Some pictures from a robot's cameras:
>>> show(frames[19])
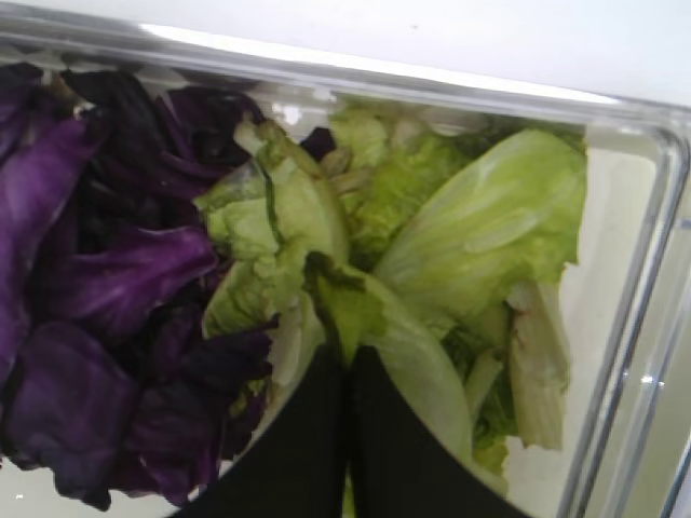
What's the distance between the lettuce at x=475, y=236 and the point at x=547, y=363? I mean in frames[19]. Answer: Estimated: 1.5 in.
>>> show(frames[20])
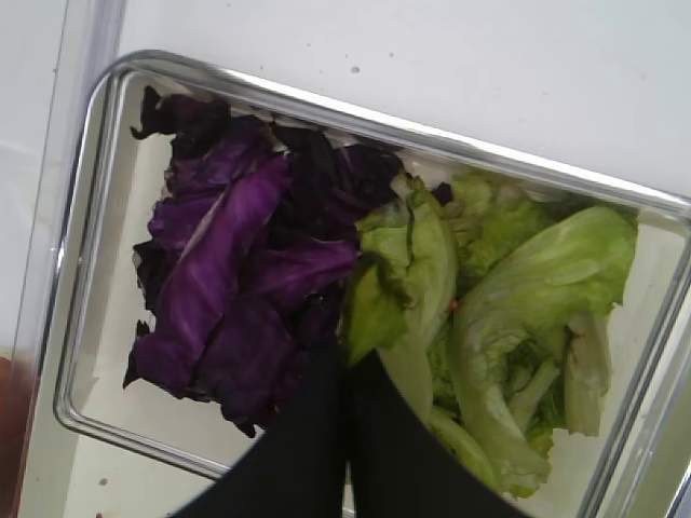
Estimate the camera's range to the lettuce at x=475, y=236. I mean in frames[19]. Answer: The camera is 4.6 in from the lettuce at x=475, y=236.
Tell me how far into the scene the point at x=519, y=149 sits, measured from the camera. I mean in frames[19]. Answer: Estimated at 4.6 in.
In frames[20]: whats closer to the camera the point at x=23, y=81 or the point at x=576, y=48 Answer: Closer: the point at x=576, y=48
